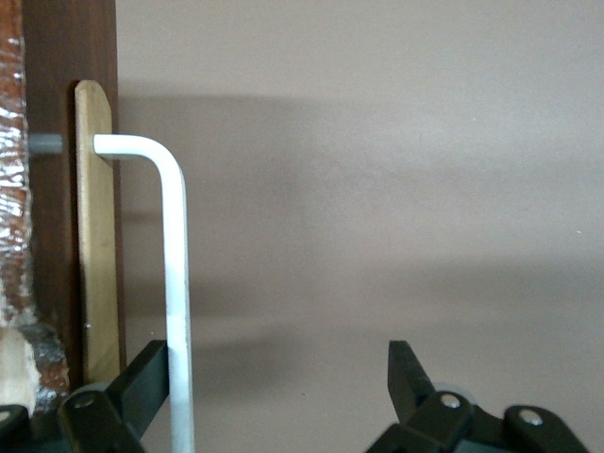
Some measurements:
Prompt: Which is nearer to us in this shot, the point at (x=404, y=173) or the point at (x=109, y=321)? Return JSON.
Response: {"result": "point at (x=109, y=321)"}

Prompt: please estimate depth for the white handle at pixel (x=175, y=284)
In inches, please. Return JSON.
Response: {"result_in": 5.3}

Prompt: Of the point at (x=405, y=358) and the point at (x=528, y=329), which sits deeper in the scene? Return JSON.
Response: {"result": "point at (x=528, y=329)"}

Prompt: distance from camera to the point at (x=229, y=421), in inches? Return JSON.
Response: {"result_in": 11.0}

